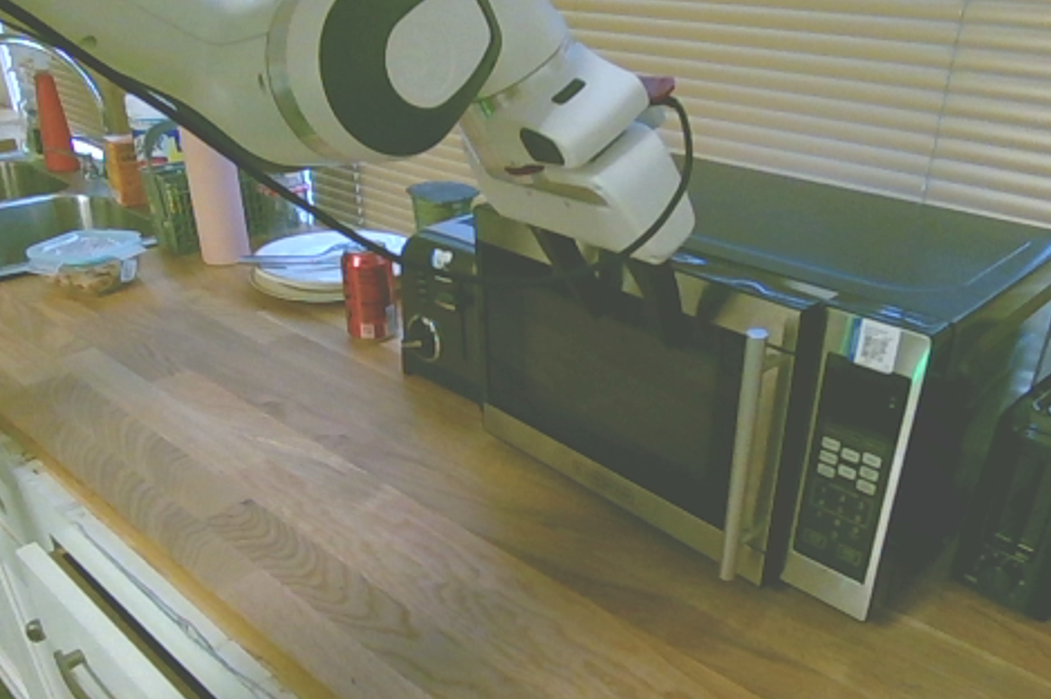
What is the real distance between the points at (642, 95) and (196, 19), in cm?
24.5
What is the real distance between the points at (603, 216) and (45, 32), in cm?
30.7
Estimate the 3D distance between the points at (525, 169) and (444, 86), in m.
0.119
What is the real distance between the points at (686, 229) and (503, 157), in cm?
12.0
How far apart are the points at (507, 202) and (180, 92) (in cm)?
23.7
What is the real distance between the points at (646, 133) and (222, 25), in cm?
24.0
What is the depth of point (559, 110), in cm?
49.6
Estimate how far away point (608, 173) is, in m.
0.497
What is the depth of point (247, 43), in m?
0.460
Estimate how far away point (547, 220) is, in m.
0.615
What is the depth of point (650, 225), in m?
0.515
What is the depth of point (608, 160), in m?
0.499
